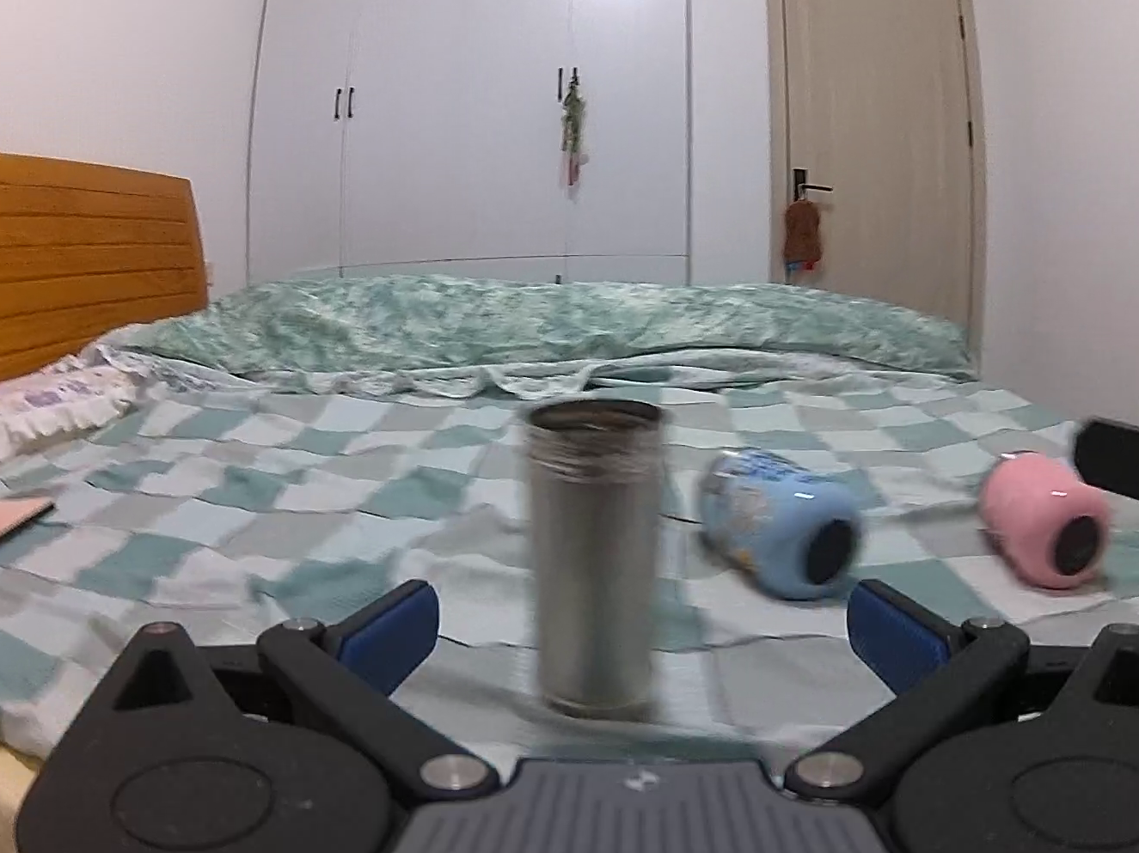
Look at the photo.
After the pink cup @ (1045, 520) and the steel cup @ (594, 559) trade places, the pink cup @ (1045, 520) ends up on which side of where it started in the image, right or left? Left
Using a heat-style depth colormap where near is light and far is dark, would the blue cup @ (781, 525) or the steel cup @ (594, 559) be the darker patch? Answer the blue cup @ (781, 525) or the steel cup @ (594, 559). The blue cup
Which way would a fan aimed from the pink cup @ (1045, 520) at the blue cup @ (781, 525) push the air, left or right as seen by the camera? Left
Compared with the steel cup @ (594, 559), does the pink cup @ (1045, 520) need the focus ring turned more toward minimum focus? No
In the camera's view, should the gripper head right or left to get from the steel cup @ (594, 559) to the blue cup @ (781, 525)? Right
